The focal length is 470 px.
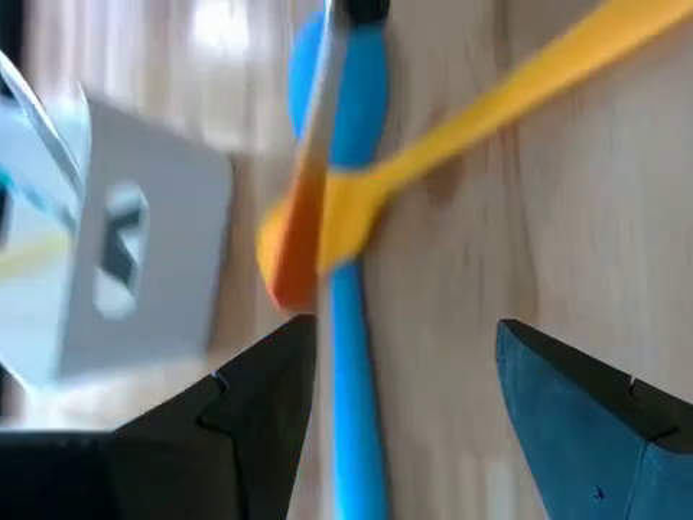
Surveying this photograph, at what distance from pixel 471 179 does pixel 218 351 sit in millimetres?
168

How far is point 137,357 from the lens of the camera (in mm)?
235

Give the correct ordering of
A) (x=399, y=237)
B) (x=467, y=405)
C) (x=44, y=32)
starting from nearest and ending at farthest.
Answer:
(x=467, y=405) < (x=399, y=237) < (x=44, y=32)

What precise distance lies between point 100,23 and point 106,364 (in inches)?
12.13

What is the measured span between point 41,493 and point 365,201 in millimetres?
161

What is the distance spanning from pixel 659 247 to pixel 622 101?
47mm

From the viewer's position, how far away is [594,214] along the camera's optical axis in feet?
0.482

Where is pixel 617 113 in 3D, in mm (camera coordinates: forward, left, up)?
(145, -86, 46)

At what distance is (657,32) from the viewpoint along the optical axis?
13.9cm

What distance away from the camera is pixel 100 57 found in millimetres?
383

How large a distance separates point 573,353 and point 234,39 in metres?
0.260

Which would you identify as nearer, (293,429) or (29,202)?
(293,429)

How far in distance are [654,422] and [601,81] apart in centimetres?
12.6

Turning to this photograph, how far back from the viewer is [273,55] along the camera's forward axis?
0.820ft

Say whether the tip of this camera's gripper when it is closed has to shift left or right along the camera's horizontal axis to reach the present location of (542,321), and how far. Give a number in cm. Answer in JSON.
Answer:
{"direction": "right", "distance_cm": 5.2}

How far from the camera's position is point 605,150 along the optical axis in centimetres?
14.6

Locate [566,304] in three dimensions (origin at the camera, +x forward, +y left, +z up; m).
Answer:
(0.151, -0.072, -0.014)

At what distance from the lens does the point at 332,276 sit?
203 mm

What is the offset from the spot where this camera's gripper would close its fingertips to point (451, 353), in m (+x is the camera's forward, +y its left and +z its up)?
(0.066, -0.026, -0.015)

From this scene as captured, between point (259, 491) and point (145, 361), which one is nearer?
point (259, 491)

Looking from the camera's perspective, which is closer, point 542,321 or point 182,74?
point 542,321

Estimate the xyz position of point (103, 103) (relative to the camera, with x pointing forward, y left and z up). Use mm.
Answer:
(212, 109, 70)

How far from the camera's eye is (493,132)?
170 mm

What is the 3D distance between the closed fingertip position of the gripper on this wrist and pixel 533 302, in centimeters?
7.0

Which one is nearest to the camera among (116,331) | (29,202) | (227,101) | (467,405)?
(467,405)

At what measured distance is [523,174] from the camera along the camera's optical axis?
16.2 centimetres

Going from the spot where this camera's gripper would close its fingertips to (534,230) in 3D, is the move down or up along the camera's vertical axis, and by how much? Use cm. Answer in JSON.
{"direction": "up", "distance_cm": 3.0}
